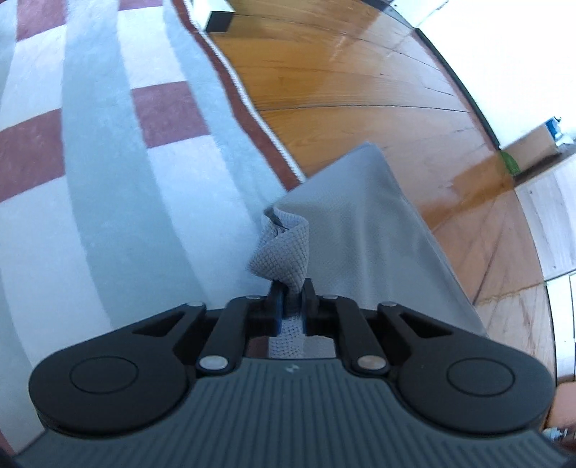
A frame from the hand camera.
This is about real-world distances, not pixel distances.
(1) Calculate the distance from the spot at (344, 252) to the spot at (174, 122). A rough figure will do. Spell it out.
Solution: Seventeen centimetres
(2) How far does the spot at (408, 103) lie from the point of view of this shot? A rough figure will do. Spell it out.
Solution: Forty-four centimetres
(3) What's the depth to the spot at (161, 261)? A rough figure will do. Spell it out.
Solution: Fifteen centimetres
